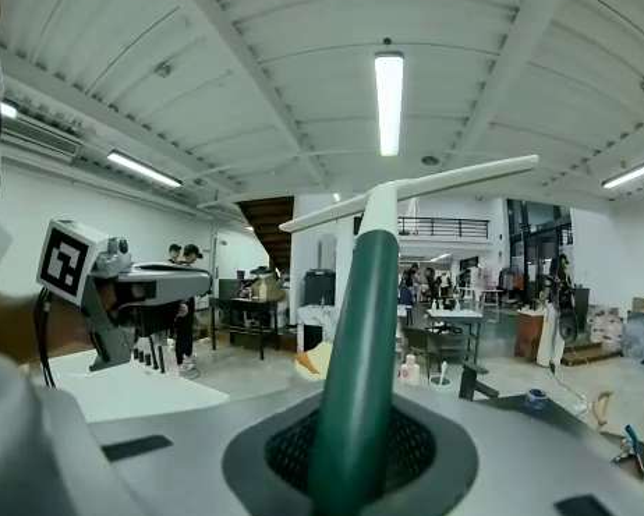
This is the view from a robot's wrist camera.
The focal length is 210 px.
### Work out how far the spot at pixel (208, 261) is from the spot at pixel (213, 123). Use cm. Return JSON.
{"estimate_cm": 376}

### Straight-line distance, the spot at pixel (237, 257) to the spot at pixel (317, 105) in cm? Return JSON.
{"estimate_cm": 496}

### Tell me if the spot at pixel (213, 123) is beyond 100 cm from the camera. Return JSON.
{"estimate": true}

